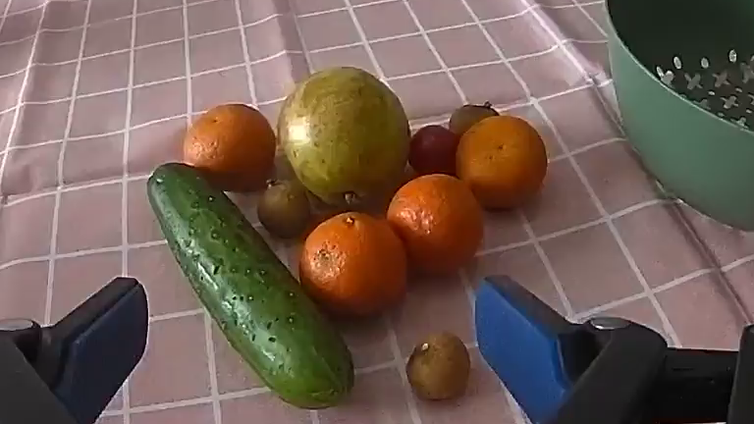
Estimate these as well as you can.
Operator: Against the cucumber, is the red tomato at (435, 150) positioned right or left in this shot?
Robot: right
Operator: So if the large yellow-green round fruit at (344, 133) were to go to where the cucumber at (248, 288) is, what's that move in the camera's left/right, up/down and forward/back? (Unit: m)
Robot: left: 0.039 metres, down: 0.059 metres and back: 0.041 metres
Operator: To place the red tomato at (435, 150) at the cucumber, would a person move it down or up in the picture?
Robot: down
